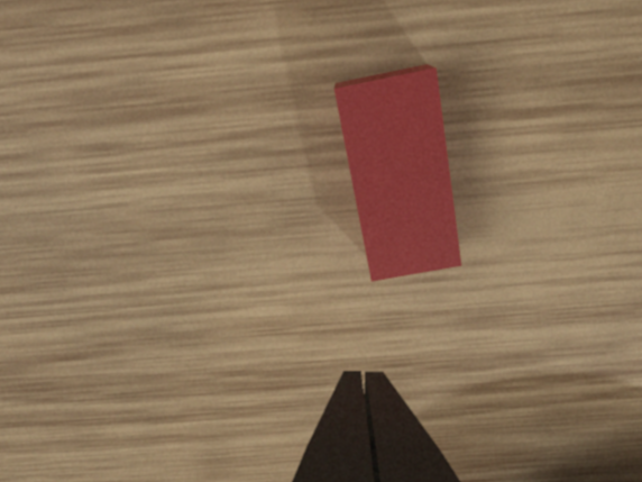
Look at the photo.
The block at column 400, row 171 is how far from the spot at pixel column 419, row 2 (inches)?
2
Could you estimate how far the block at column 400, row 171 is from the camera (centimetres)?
17
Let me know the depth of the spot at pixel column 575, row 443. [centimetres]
23
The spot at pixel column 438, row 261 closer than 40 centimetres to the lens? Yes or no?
yes
